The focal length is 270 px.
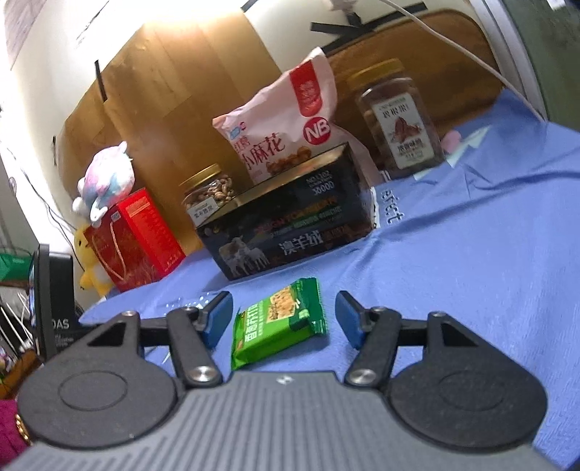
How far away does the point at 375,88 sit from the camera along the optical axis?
307mm

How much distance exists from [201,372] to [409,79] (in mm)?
382

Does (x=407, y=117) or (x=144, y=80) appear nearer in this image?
(x=407, y=117)

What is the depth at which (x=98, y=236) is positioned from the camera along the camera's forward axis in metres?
0.527

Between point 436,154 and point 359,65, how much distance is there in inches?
7.66

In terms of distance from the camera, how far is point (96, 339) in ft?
0.208

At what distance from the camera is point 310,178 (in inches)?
9.96

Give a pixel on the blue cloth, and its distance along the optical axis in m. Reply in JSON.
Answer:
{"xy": [471, 260], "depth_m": 0.150}

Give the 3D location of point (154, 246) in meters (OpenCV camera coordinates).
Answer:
(-0.283, 0.029, 0.535)

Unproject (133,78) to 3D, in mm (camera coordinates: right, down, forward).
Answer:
(-338, -349, 459)

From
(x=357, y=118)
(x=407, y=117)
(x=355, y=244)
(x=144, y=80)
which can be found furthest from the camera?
(x=144, y=80)

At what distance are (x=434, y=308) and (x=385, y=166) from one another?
273mm

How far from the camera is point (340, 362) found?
0.469 ft

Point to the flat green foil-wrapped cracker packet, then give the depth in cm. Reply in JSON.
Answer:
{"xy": [278, 323], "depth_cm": 18.1}

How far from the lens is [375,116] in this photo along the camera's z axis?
326 mm

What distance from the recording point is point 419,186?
0.942ft

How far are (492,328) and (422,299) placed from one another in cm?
5.3

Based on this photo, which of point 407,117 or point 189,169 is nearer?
point 407,117

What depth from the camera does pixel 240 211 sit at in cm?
29.4
